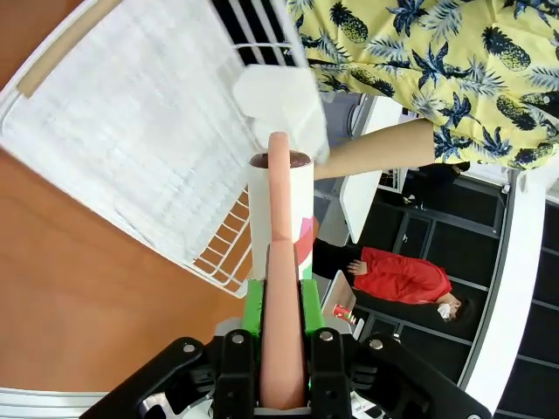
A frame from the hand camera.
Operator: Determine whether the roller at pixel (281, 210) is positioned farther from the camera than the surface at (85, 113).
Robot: no
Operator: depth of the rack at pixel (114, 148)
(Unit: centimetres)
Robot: about 36.5 centimetres
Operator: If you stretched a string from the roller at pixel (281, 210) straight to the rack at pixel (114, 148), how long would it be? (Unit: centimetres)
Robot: about 30.3 centimetres
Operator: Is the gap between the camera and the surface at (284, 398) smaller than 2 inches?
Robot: no
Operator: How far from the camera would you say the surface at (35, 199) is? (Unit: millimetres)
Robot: about 281 millimetres
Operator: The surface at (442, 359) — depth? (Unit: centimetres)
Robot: about 366.6 centimetres
